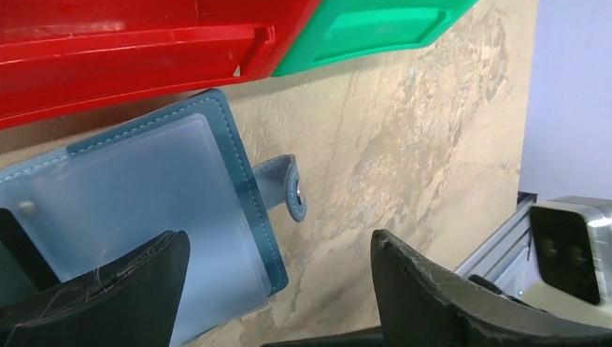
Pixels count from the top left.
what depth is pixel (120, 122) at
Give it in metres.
0.152m
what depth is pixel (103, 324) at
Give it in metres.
0.083m
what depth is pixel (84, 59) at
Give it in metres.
0.100m
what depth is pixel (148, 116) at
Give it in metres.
0.140m
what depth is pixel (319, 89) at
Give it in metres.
0.224m
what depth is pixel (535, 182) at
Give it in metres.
0.504m
